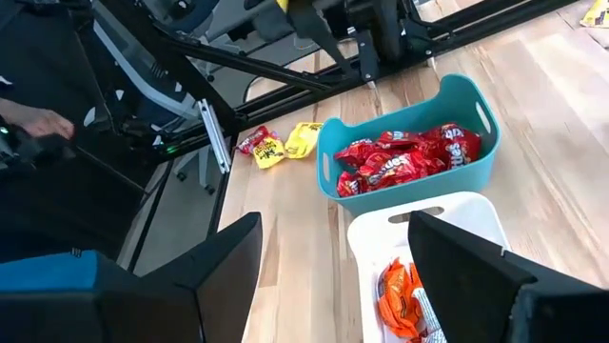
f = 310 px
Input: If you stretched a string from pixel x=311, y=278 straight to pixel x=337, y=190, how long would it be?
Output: 121 mm.
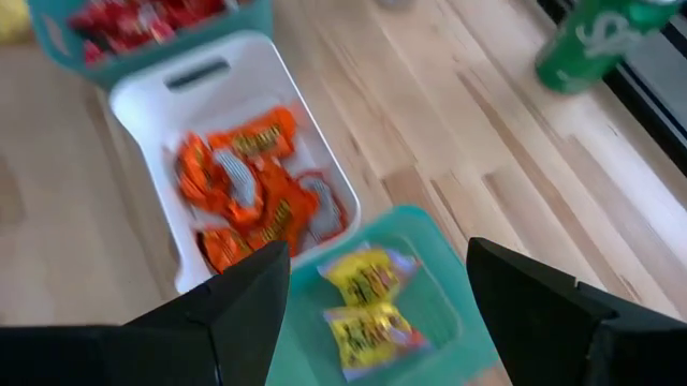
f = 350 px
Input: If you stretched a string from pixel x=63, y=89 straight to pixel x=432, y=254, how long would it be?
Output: 420 mm.
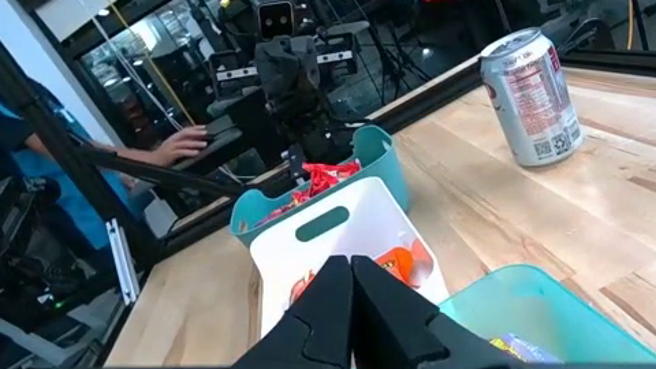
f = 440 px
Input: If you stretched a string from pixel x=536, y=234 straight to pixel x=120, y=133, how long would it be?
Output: 3829 mm.
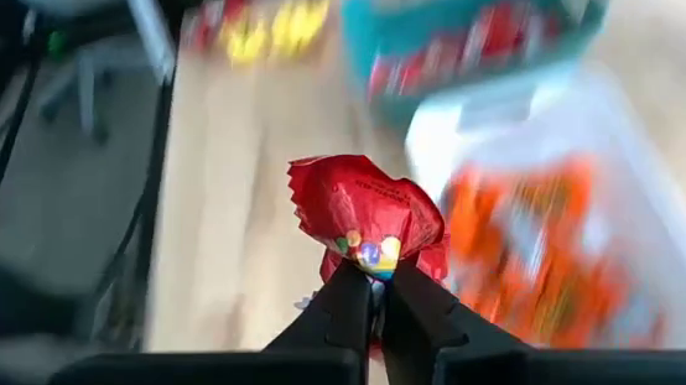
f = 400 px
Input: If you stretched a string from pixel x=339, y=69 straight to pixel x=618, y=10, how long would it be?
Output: 286 mm.
